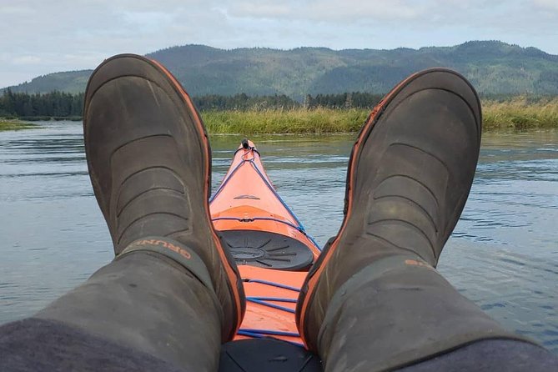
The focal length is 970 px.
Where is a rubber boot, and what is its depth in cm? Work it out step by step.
Pixel: (156, 179)
Edges: (111, 59), (221, 339)
Apparent size = √((221 − 111)² + (339 − 59)²) = 301 px
Physical size ≈ 30.3 cm
Distance = focal length × physical size ÷ apparent size = 970 × 30.3 ÷ 301 = 97.6 cm
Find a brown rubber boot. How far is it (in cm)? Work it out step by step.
Pixel: (399, 233)
Edges: (364, 369), (441, 68)
Apparent size = √((441 − 364)² + (369 − 68)²) = 311 px
Physical size ≈ 27.8 cm
Distance = focal length × physical size ÷ apparent size = 970 × 27.8 ÷ 311 = 86.7 cm
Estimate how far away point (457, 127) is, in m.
1.022
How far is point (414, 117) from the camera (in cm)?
101.7
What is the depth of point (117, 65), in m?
1.051
